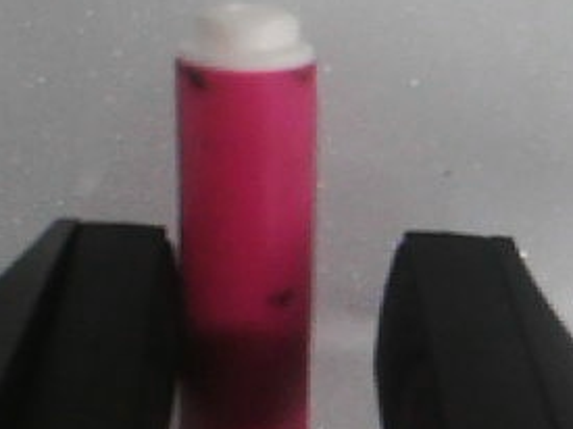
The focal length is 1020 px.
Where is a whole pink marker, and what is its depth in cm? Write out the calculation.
Pixel: (248, 63)
Endpoints: (188, 312), (309, 312)
Size in pixels = 309 − 188 = 121 px
Actual size ≈ 1.3 cm
Depth = focal length × actual size / size in pixels = 1020 × 1.3 / 121 = 11.0 cm
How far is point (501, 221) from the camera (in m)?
0.127
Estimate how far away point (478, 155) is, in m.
0.126
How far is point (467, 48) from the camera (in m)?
0.124
